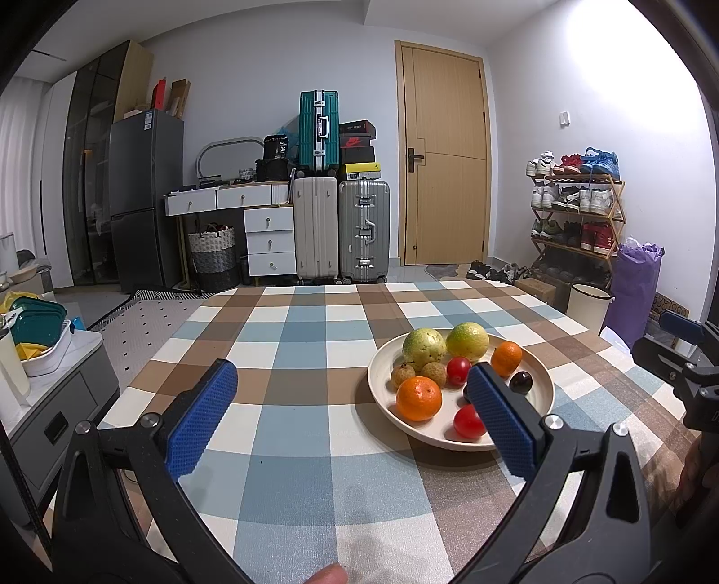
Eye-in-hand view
Distance of the surface at (353, 157) from the lens, in centimeters? Answer in a sentence.

The surface at (353, 157) is at a depth of 212 cm.

Distance of the cream plate at (382, 382) from the lens, in centimeters? Answer in a sentence.

The cream plate at (382, 382) is at a depth of 31 cm.

Distance of the surface at (271, 181) from the lens, in centimeters? Answer in a sentence.

The surface at (271, 181) is at a depth of 201 cm.

Distance of the table at (288, 449) from the lens, in centimeters? Answer in a sentence.

The table at (288, 449) is at a depth of 22 cm.

